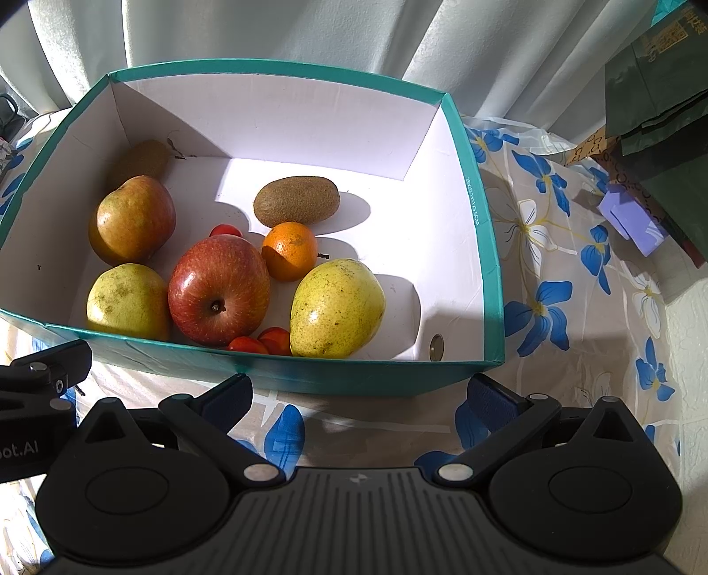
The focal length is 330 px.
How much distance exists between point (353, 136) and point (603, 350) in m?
0.335

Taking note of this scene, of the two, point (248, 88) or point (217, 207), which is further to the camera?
point (217, 207)

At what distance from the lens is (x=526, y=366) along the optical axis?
0.255m

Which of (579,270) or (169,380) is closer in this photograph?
(169,380)

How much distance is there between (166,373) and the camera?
0.177 m

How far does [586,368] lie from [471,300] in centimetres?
21.1

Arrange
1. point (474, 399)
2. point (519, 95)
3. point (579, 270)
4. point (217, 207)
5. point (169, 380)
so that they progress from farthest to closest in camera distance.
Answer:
point (519, 95) → point (579, 270) → point (217, 207) → point (169, 380) → point (474, 399)

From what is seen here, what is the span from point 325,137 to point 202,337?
189 millimetres

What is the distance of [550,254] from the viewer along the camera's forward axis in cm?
31.3

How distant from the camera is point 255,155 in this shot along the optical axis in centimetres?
27.5

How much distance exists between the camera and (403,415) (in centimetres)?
22.0

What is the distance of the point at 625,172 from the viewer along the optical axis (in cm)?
23.3

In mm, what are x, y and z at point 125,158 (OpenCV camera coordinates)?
(-204, -122, 219)

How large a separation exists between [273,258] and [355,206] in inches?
3.98

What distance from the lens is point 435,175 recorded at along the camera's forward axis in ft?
0.768

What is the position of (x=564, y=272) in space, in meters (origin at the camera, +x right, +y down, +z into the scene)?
(0.221, -0.027, 0.303)

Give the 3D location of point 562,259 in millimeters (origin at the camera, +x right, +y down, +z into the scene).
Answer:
(227, -42, 314)

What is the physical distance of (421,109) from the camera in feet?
0.740

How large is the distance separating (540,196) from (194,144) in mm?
389

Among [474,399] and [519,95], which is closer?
[474,399]

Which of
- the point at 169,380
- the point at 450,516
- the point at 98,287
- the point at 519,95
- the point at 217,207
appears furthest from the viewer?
the point at 519,95

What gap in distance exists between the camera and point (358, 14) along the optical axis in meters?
0.260

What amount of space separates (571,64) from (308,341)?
0.443 metres
